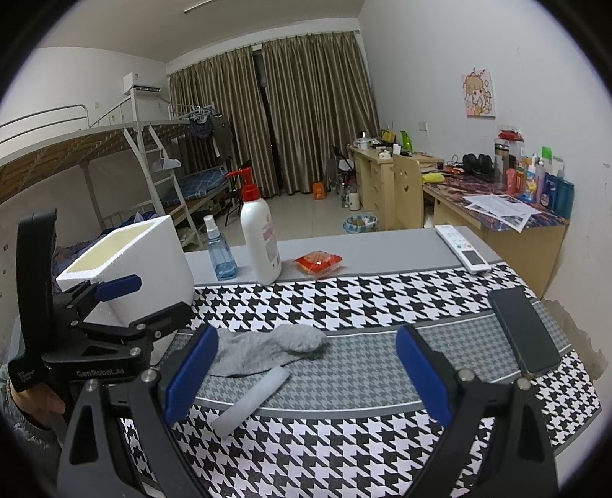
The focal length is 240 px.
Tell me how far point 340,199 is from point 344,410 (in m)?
3.25

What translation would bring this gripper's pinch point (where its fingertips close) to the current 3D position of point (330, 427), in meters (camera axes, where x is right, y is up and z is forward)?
(0.022, -0.125, 0.057)

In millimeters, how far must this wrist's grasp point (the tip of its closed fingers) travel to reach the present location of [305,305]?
223

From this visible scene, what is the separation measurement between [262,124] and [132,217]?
8.295 feet

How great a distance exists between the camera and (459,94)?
1012 millimetres

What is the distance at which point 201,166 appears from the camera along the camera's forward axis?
355.3 centimetres

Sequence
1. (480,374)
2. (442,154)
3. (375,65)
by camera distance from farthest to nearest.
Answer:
(375,65) > (442,154) > (480,374)

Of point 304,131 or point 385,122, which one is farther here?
point 304,131

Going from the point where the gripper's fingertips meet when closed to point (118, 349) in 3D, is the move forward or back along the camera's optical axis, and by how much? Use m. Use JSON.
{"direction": "back", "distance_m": 0.033}

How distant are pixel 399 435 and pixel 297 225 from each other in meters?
2.55

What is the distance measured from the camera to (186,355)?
0.273 ft

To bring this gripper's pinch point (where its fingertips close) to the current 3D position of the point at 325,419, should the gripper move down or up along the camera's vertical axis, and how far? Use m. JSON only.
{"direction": "down", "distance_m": 0.121}

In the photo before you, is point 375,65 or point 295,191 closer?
point 375,65

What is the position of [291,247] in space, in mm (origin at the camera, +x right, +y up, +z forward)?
(-33, 30, 521)

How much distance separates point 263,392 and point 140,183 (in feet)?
11.35

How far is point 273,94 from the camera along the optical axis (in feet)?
9.76

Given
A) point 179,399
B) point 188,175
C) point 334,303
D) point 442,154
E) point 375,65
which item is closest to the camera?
point 179,399

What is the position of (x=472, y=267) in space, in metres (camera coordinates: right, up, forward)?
(0.287, -0.012, 0.331)

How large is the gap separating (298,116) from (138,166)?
2492 mm

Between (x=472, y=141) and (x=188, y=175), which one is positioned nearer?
(x=472, y=141)

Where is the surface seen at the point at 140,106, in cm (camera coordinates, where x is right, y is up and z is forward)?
(-247.7, 231.1, 226.2)

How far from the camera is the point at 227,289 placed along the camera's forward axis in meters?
0.41

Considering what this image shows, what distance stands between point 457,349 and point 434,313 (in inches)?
2.78

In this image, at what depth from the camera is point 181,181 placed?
3207 millimetres

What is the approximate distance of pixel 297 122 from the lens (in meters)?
3.17

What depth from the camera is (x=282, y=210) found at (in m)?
3.17

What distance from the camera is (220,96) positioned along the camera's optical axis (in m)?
2.95
